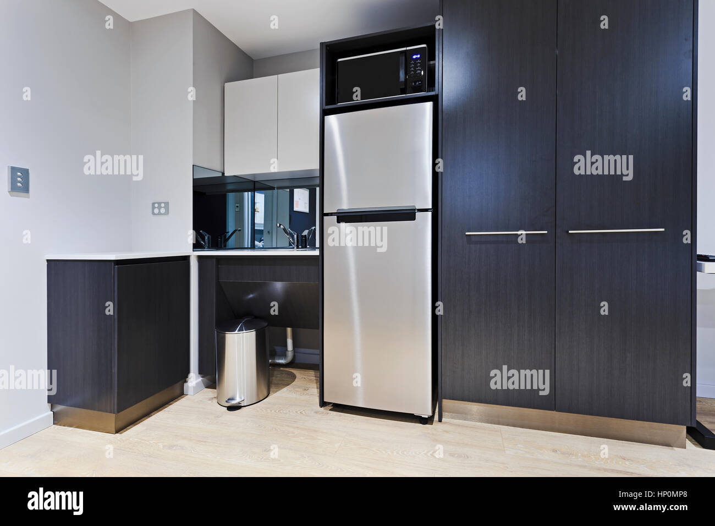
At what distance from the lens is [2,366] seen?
1721mm

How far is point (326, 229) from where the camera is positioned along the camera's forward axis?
208 cm

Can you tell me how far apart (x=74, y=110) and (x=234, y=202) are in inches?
41.7

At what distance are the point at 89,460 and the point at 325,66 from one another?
224 centimetres

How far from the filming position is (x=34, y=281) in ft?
6.10

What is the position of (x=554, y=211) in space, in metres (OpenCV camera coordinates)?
(0.94, -0.24, 1.77)

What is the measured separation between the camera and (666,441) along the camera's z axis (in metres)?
1.69

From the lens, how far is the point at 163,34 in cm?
238

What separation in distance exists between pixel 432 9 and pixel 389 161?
1.23 m

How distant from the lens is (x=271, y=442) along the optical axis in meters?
1.75

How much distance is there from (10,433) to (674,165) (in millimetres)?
3217

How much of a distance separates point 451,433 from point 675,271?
1248mm

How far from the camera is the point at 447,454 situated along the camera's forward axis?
5.40 feet

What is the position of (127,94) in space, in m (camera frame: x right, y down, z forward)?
(-1.50, -1.10, 2.44)

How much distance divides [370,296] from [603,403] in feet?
3.95

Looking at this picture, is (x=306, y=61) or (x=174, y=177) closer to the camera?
(x=174, y=177)

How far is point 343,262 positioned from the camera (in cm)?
204

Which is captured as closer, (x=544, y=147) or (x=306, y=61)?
(x=544, y=147)

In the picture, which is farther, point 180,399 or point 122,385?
point 180,399

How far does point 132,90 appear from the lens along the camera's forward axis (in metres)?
2.46

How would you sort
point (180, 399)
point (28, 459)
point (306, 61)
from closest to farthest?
point (28, 459) → point (180, 399) → point (306, 61)

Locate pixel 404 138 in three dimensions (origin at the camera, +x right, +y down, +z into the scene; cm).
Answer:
(24, -63, 190)

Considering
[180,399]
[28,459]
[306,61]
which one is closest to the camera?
[28,459]
